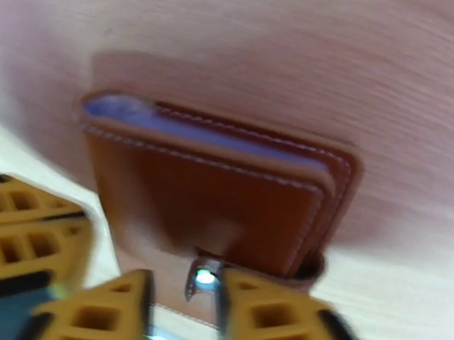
Is the card holder at [245, 193] less than 3 in away from the gripper tips or not? Reply YES or NO. -> YES.
